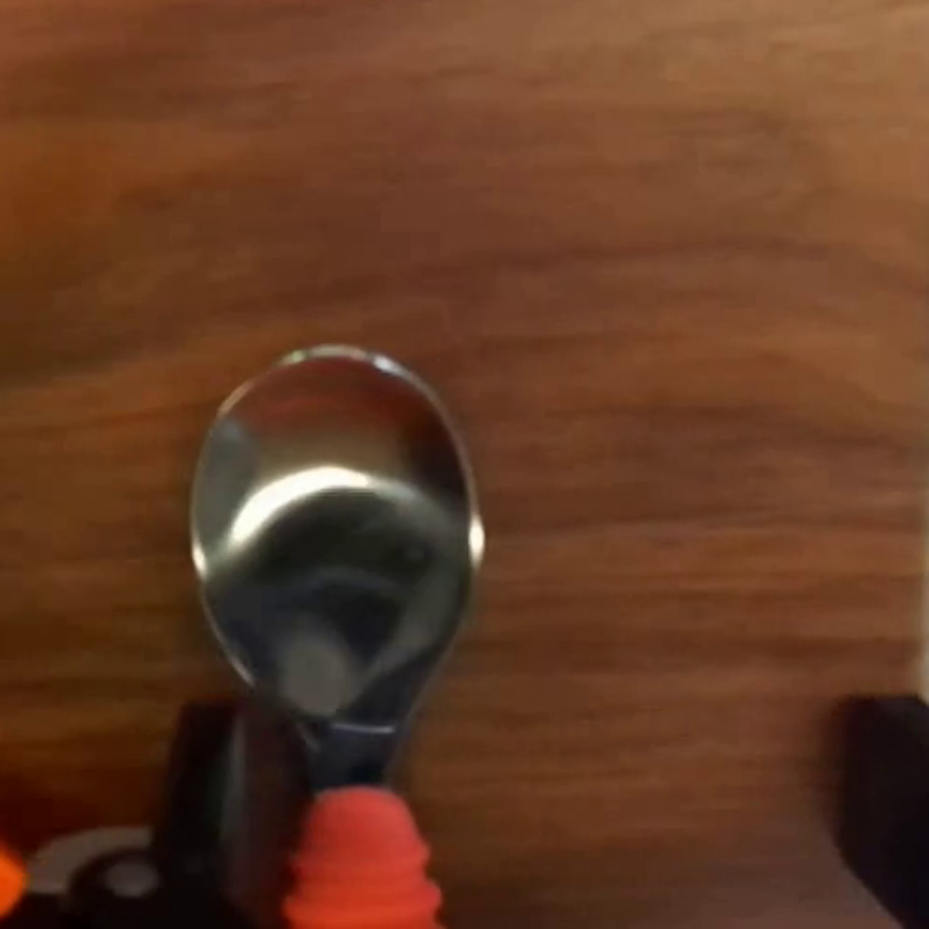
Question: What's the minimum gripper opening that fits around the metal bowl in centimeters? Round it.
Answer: 3 centimeters.

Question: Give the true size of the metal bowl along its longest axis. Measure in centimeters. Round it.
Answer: 5 centimeters.

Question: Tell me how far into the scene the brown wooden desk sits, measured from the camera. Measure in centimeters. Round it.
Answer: 15 centimeters.

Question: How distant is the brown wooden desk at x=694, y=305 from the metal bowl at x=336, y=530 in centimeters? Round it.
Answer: 5 centimeters.

